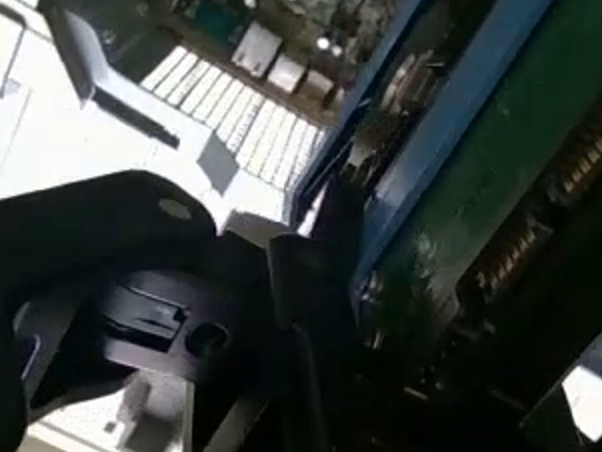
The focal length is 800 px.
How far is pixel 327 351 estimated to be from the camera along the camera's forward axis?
0.10 metres

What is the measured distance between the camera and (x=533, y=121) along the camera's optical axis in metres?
0.10

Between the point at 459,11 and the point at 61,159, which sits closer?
the point at 459,11

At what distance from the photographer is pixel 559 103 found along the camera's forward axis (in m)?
0.10

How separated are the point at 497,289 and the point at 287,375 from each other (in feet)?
0.09

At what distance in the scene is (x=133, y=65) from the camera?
34.2 centimetres

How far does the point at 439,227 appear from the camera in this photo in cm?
11.3

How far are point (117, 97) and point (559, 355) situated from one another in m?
0.25

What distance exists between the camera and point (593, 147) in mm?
90

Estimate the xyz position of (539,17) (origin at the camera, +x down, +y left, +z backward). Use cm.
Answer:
(-2.9, -3.3, -10.9)

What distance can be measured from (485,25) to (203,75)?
281 millimetres

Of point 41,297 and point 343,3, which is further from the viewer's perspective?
point 343,3

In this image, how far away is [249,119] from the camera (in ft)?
1.26

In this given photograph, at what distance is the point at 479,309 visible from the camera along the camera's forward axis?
0.10 metres

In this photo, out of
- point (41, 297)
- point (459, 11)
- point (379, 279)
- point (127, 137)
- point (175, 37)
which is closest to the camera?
point (41, 297)

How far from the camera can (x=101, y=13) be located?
0.34 meters

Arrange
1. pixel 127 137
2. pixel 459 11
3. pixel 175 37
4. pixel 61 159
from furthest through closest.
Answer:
pixel 61 159
pixel 175 37
pixel 127 137
pixel 459 11

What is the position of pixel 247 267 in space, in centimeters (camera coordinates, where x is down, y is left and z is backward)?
(0.6, 0.8, -11.7)

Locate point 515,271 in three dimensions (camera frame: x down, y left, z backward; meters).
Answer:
(0.006, -0.026, -0.096)

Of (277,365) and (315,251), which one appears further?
(315,251)

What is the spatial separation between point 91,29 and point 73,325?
23.3 centimetres
